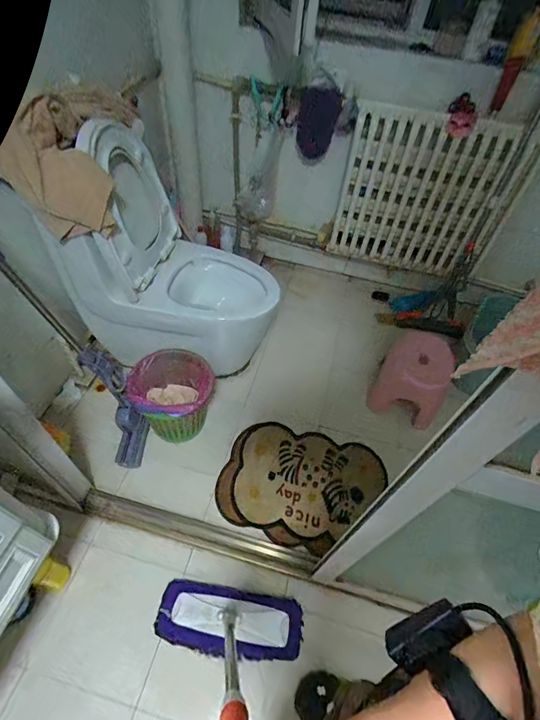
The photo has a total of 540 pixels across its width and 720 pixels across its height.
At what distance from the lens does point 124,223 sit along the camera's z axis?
3.711 feet

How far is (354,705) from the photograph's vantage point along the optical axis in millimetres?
933

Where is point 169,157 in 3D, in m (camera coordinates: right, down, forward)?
(-0.454, -0.917, 1.694)

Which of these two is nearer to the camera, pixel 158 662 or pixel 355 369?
pixel 158 662

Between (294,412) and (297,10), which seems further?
(294,412)

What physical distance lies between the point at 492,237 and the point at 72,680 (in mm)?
2180

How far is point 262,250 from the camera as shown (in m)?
2.040

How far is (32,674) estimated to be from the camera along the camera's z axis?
0.966 meters

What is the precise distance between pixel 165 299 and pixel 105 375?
1.077 feet

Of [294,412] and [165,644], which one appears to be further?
[294,412]

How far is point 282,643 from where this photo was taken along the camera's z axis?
98.5cm

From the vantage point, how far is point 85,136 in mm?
1021

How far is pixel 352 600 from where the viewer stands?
3.553 ft

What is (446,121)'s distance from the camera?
125.2cm

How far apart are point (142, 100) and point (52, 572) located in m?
1.695

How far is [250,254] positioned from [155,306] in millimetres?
920

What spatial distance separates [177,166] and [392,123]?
953 mm

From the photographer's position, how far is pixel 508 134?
52.30 inches

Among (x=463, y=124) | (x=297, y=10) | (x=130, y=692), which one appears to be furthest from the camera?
(x=463, y=124)

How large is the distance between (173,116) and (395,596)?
1.920 m

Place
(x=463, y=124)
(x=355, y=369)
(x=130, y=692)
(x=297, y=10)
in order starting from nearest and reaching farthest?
(x=130, y=692)
(x=297, y=10)
(x=463, y=124)
(x=355, y=369)

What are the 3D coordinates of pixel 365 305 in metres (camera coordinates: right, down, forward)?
(0.476, -0.273, 1.865)

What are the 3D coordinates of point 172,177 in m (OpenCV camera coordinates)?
(-0.457, -0.855, 1.748)
